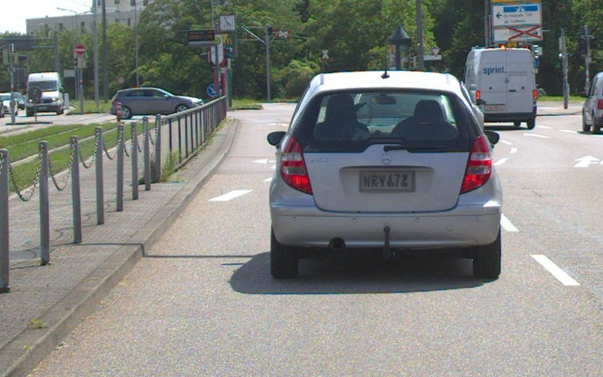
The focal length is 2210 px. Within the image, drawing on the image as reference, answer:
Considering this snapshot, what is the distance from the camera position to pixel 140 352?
40.2ft

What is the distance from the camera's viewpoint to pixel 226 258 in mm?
18600

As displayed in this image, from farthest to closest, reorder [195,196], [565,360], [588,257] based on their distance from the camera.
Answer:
[195,196], [588,257], [565,360]

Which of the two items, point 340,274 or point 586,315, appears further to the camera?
point 340,274

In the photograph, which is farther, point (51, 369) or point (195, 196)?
point (195, 196)

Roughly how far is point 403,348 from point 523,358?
0.77 meters

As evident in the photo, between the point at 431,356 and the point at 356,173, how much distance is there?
4114 millimetres

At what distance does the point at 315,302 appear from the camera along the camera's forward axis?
14.9 m

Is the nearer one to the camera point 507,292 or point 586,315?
point 586,315

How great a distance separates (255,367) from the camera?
11590 mm

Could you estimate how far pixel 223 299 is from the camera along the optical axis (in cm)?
1510

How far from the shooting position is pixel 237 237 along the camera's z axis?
2114cm

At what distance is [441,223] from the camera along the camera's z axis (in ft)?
52.4

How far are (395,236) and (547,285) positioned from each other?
4.05ft

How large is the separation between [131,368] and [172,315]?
273cm

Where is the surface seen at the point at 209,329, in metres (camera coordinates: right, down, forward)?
(-0.55, 0.84, 13.31)

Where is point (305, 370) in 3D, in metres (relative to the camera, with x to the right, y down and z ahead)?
(0.02, 0.93, 11.46)

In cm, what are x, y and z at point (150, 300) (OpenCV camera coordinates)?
(-102, 75, 1501)

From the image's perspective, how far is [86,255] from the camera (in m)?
17.4

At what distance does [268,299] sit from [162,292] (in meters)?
0.84

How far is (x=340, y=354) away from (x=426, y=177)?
13.3 feet

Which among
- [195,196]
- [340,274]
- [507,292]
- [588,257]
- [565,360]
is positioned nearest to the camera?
[565,360]

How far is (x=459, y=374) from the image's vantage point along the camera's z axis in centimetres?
1127
